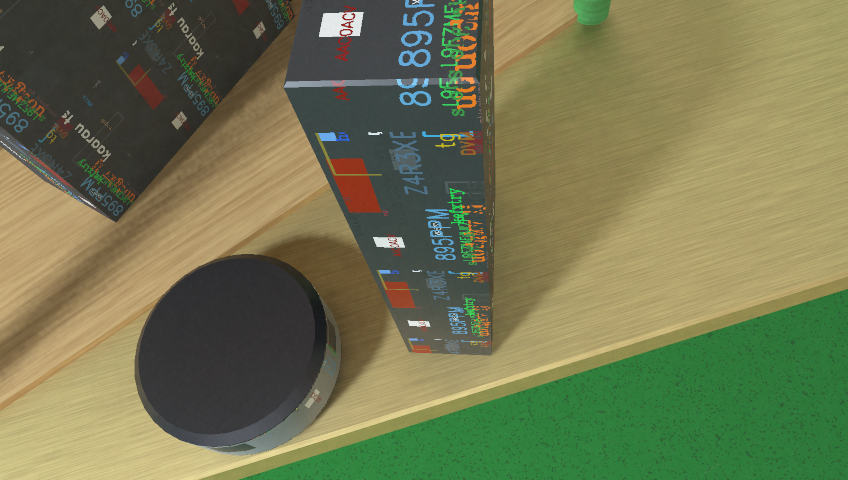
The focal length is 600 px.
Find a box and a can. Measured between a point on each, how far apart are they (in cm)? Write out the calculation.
Box: pixel (408, 152), depth ≈ 13.5 cm
Can: pixel (238, 355), depth ≈ 25.3 cm
Offset across the image ≈ 10.0 cm
Depth offset = 25.3 - 13.5 = 11.8 cm
Straight-line distance = √(offset across the image² + depth offset²) = √(10.0² + 11.8²) = 15.5 cm
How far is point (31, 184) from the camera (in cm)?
34.5
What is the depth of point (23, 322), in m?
0.31
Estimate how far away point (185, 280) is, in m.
0.27
